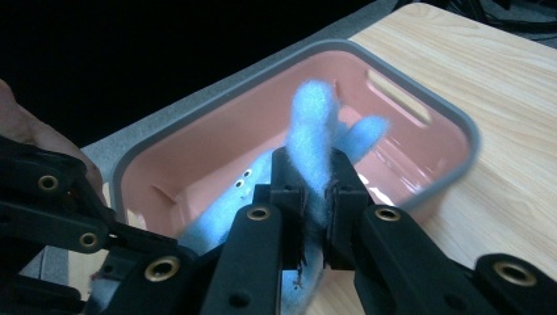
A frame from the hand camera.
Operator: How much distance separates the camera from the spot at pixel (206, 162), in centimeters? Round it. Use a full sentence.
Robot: From the viewpoint of this photo, the spot at pixel (206, 162) is 33 cm away.
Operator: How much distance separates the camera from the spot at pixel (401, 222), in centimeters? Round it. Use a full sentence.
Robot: From the viewpoint of this photo, the spot at pixel (401, 222) is 7 cm away.
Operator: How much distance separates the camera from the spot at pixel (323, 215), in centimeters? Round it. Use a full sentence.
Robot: From the viewpoint of this photo, the spot at pixel (323, 215) is 8 cm away.
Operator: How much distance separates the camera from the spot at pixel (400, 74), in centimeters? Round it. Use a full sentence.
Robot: From the viewpoint of this photo, the spot at pixel (400, 74) is 24 cm away.
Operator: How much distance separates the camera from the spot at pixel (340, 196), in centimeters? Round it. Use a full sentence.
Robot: From the viewpoint of this photo, the spot at pixel (340, 196) is 8 cm away.
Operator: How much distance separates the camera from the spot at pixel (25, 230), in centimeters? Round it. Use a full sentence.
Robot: From the viewpoint of this photo, the spot at pixel (25, 230) is 9 cm away.
